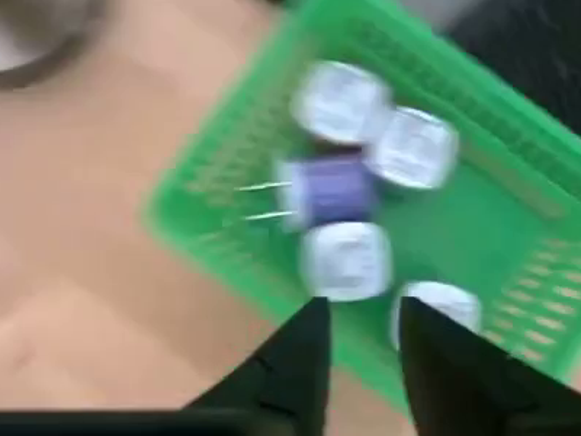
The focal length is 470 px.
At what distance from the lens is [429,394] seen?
0.081 metres

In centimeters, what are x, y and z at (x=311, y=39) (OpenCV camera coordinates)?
(0.8, -6.9, 18.3)

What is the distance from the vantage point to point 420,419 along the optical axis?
0.284 ft

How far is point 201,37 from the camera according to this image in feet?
0.721

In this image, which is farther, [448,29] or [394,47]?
[448,29]

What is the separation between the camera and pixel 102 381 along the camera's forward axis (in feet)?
0.682

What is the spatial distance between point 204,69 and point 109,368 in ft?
0.459

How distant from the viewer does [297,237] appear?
20.9cm

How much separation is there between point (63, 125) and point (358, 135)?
133mm

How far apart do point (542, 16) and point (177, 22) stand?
0.166 m

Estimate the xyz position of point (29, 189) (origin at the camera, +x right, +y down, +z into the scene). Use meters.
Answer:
(-0.115, -0.012, 0.215)

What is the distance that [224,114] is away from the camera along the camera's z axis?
0.541ft

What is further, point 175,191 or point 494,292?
point 494,292

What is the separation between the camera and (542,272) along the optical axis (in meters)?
0.192

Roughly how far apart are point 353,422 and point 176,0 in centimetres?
20.7

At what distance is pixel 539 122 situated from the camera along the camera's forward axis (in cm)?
16.7

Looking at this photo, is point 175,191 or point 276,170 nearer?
point 175,191

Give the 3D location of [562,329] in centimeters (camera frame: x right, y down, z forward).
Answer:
(9.8, 4.0, 16.1)

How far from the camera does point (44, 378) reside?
20.8cm

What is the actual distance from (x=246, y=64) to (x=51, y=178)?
3.97 inches

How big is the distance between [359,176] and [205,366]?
107 millimetres
